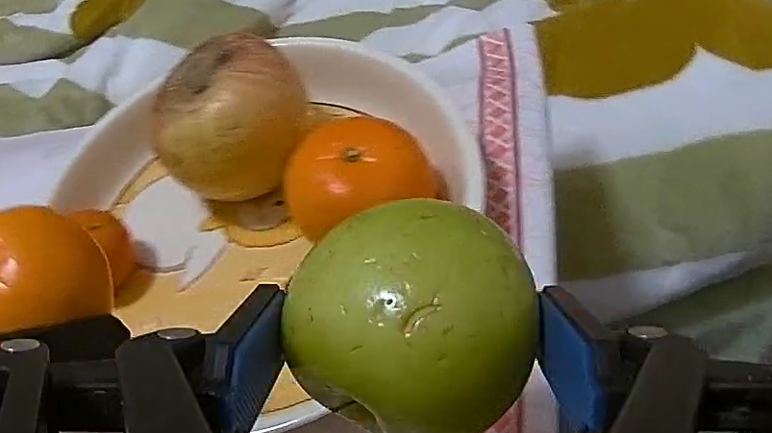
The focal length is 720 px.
**Question:** Is the round green apple at (x=409, y=312) more than 100 millimetres wide, edge to edge? Reply YES or NO.
**Answer:** NO

**Question:** How far off is the round green apple at (x=409, y=312) from whoever took this picture? [millimeters] Answer in a sentence.
**Answer:** The round green apple at (x=409, y=312) sits about 114 millimetres away.

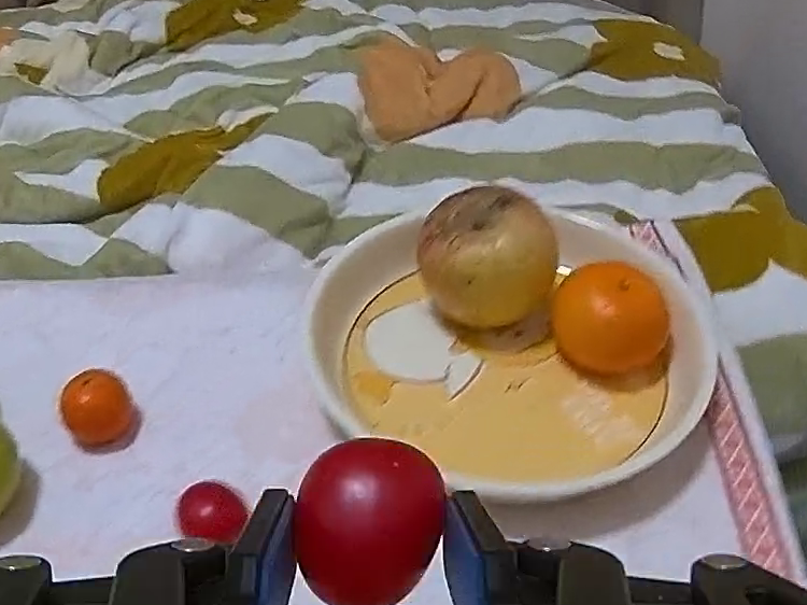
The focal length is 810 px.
**Question:** Is the orange at (x=607, y=310) more than 20 millimetres wide, edge to edge? Reply YES or NO.
**Answer:** YES

**Question:** How far off is the orange at (x=607, y=310) from whoever took this picture? [millimeters] Answer in a sentence.
**Answer:** The orange at (x=607, y=310) sits about 364 millimetres away.

